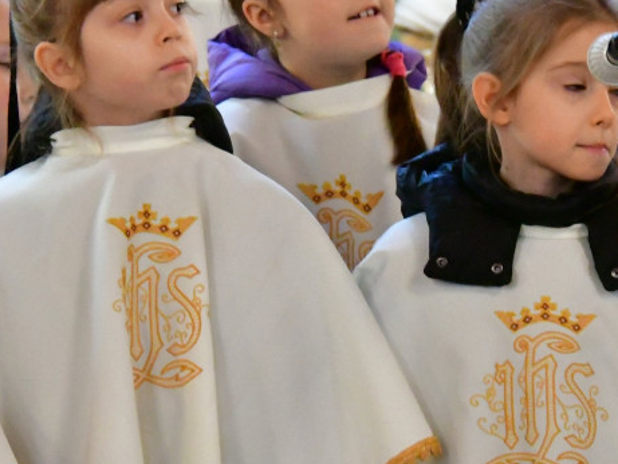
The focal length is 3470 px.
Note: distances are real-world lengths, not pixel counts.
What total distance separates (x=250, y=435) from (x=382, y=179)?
4.98 feet

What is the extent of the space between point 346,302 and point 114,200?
1.70ft

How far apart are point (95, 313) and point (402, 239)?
681mm

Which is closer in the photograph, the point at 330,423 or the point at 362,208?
the point at 330,423

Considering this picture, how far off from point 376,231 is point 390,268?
1.14 m

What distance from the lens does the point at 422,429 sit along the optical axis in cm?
679

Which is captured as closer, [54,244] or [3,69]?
[54,244]

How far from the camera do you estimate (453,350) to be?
693 centimetres

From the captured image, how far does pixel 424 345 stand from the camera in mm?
6998

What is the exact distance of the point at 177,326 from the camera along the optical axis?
22.7ft

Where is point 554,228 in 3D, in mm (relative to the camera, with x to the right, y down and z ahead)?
(497, -7, 7033)

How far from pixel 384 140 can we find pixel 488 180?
1339mm

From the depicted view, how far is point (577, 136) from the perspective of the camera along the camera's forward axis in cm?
705

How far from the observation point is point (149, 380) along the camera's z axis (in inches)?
273

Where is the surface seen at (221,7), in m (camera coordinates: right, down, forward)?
(-0.26, -0.68, 10.48)

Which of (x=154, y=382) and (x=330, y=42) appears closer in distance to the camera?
(x=154, y=382)

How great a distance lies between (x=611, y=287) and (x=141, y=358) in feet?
3.10

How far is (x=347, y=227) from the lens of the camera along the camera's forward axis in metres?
8.23

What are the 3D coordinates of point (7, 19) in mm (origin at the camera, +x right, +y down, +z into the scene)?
(-722, -509, 8329)

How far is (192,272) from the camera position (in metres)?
6.98

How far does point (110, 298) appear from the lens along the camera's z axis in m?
6.88
